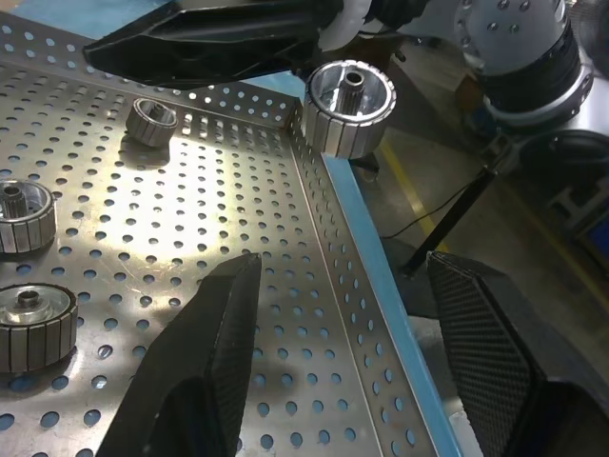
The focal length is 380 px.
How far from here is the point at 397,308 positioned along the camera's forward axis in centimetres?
25.3

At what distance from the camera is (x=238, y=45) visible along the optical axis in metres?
0.118

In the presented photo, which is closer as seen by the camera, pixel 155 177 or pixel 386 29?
pixel 386 29

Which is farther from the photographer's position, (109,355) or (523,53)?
(523,53)

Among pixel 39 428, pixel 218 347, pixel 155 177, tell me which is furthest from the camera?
pixel 155 177

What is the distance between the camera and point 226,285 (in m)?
0.081

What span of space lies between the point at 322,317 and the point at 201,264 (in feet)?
0.265

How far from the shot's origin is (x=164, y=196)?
0.258 meters

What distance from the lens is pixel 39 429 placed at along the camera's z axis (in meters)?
0.143

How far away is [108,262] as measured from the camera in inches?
8.11

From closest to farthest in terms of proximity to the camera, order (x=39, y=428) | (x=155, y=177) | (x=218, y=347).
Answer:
(x=218, y=347)
(x=39, y=428)
(x=155, y=177)

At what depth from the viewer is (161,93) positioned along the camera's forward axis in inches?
13.17

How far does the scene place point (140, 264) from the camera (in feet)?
0.699

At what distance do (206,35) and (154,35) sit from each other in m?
0.015

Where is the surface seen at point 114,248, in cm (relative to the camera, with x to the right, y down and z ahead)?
(-11.0, 0.8, 21.4)

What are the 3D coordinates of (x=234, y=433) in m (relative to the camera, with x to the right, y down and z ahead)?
(-0.014, 0.040, 0.074)

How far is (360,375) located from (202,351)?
6.48 inches

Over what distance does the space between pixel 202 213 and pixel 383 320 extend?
141mm

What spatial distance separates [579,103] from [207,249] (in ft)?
0.829

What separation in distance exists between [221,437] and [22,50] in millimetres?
360

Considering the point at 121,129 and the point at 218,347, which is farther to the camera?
the point at 121,129

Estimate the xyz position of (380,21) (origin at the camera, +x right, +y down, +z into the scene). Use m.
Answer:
(0.036, -0.104, 0.179)

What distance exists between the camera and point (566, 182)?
10.22 inches
